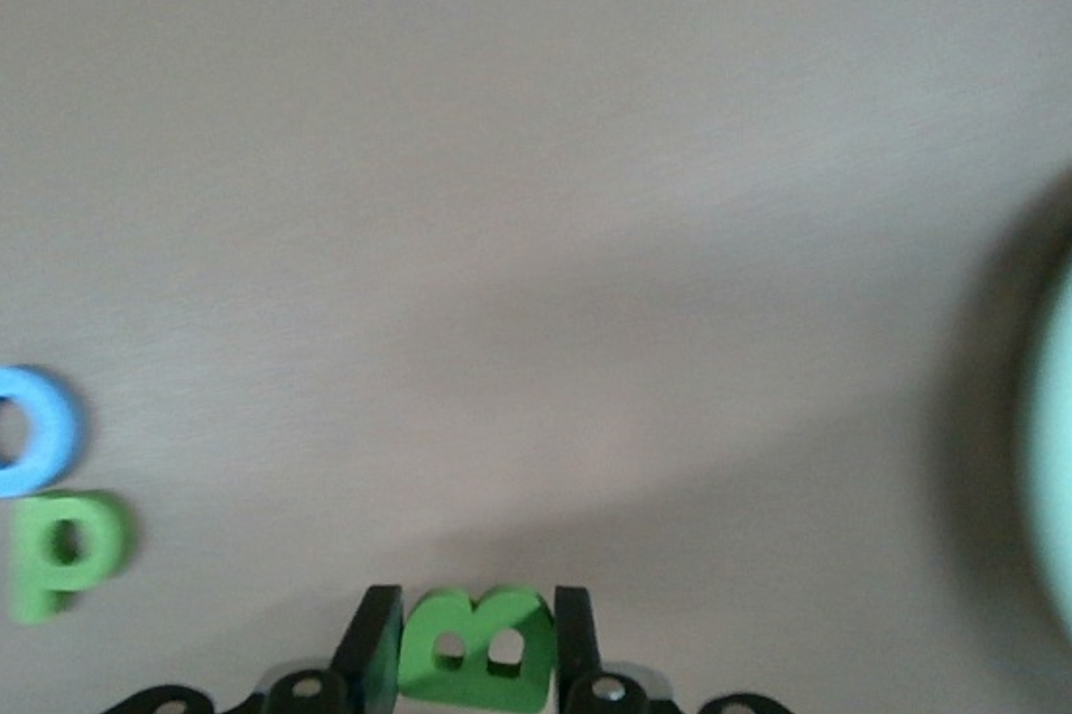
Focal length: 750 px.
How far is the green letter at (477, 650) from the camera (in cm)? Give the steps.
Physical size ≈ 2.3 cm
Endpoints: (470, 704), (486, 595)
Size in pixels = √((486 - 470)² + (704 - 595)²) = 110 px
Depth = focal length × physical size / size in pixels = 750 × 2.3 / 110 = 15.7 cm
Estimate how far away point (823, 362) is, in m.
0.200
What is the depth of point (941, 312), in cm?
20.1
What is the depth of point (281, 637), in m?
0.194
